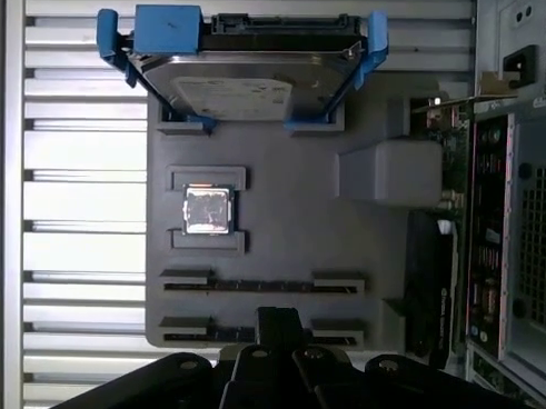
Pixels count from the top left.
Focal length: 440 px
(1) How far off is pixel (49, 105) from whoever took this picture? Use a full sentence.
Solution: Judging by eye, pixel (49, 105) is 323 mm from the camera.
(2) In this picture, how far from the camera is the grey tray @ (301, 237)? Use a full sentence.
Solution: Judging by eye, the grey tray @ (301, 237) is 329 mm from the camera.
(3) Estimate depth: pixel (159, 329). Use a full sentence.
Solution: The distance between the camera and pixel (159, 329) comes out to 314 mm.
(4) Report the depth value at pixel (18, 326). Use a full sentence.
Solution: The camera sees pixel (18, 326) at a depth of 332 mm.
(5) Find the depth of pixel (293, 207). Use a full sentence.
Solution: Along the camera's viewing axis, pixel (293, 207) is 327 mm out.
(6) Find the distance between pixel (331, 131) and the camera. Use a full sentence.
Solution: Pixel (331, 131) sits 294 mm from the camera.
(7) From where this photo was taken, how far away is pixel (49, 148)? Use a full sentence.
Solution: The z-distance from the camera to pixel (49, 148) is 325 mm.
